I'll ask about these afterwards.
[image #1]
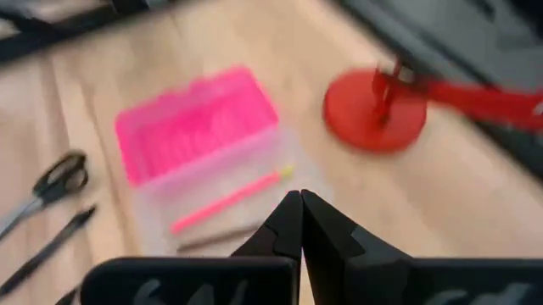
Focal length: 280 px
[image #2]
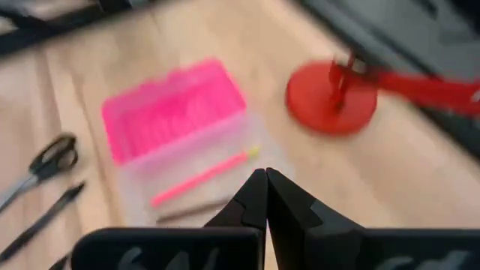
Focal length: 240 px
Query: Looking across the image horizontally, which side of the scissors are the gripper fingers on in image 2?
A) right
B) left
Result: A) right
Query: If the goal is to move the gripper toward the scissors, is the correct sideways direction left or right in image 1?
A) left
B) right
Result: A) left
